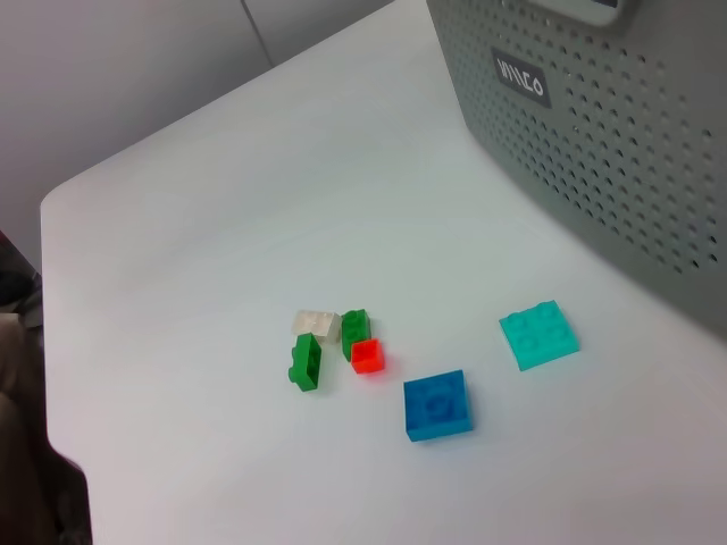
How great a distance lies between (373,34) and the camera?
75.7cm

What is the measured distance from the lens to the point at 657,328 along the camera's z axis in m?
0.35

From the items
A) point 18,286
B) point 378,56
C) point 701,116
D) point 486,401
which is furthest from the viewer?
point 18,286

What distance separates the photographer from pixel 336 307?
448 millimetres

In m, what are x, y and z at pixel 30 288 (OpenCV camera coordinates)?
(-0.918, 0.037, 1.873)

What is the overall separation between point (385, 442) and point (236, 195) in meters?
0.32

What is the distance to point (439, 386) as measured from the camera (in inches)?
13.94

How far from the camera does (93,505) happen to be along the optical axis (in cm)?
39.6

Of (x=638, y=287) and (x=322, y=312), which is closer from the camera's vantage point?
(x=638, y=287)

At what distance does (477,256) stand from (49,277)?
0.39 meters

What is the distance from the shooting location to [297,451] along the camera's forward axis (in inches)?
14.65

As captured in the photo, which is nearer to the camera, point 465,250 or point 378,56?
point 465,250

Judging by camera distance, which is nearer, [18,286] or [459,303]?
[459,303]

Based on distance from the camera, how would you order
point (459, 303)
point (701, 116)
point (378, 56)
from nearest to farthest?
point (701, 116)
point (459, 303)
point (378, 56)

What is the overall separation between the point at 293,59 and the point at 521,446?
58.7 centimetres

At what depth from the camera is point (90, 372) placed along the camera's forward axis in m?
0.49

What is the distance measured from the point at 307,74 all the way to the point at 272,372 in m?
0.42

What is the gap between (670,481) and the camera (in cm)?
29.1

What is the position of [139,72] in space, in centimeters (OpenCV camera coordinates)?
(-27.0, -23.8, 81.1)

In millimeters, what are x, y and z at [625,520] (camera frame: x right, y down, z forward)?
(105, 101, 286)

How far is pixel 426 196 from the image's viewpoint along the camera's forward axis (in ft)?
1.65

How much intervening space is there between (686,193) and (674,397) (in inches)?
3.85

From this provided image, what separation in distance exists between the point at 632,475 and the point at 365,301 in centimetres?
19.7
